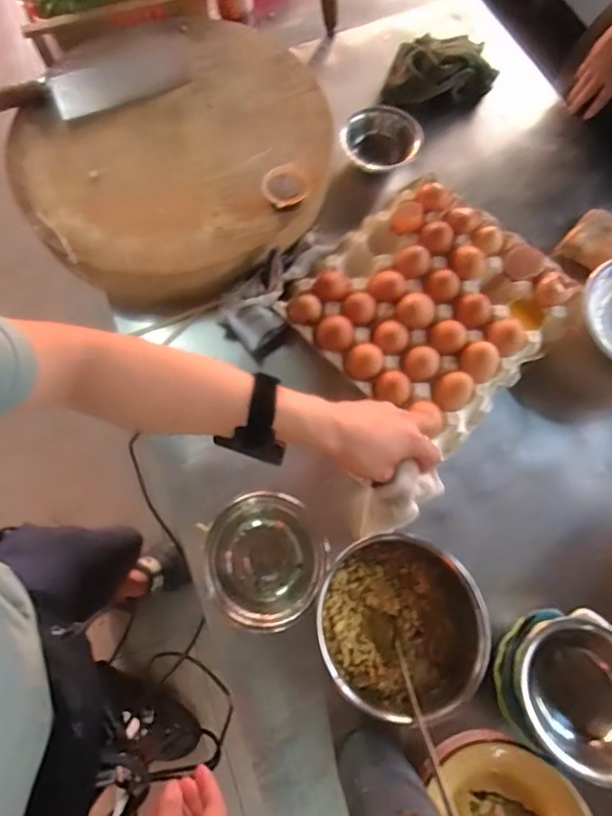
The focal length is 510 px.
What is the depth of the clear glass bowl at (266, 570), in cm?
56.2
